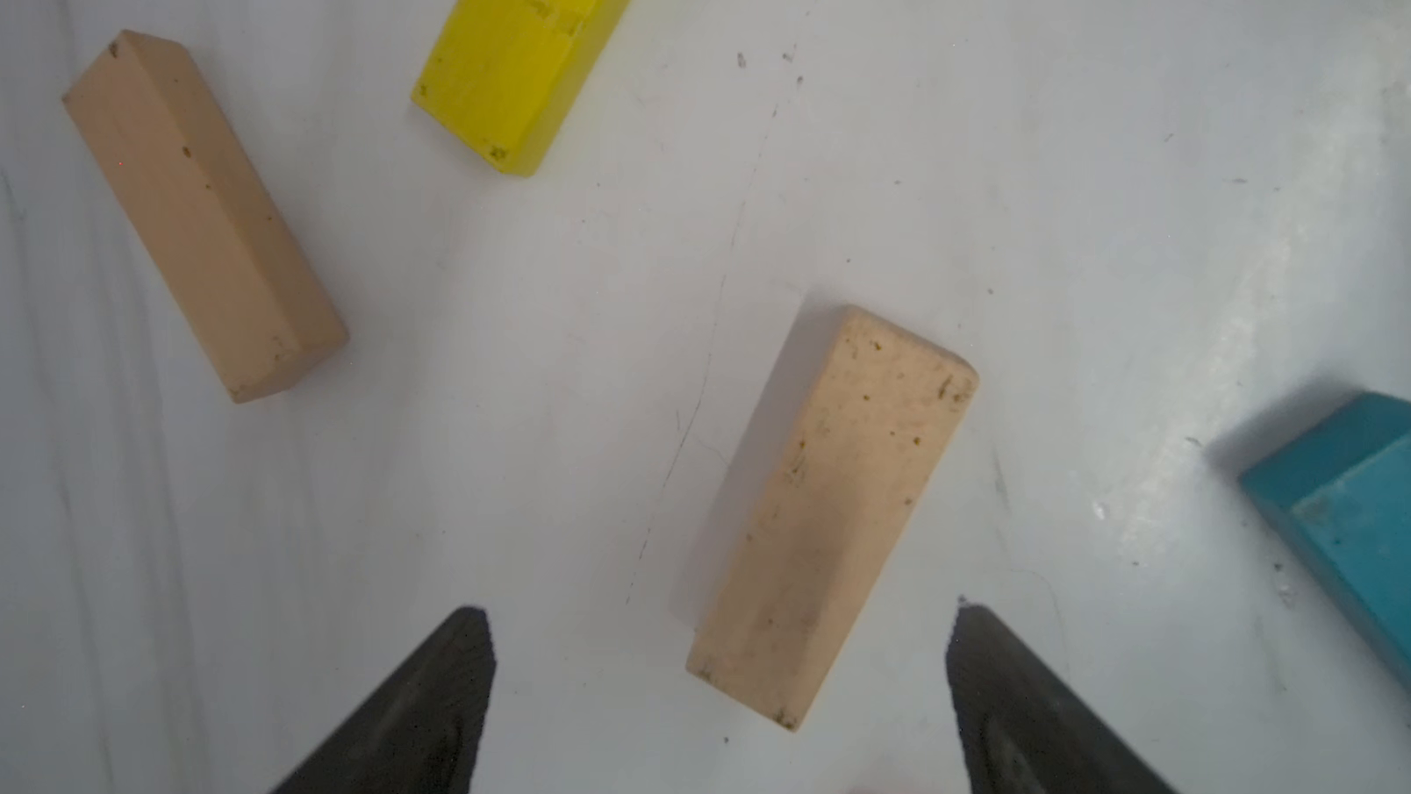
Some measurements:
The beige block at (879,419) measures 1.2 inches across.
The straight-line distance between the beige block at (879,419) and the teal-blue wooden block at (1376,492) is 3.4 inches.
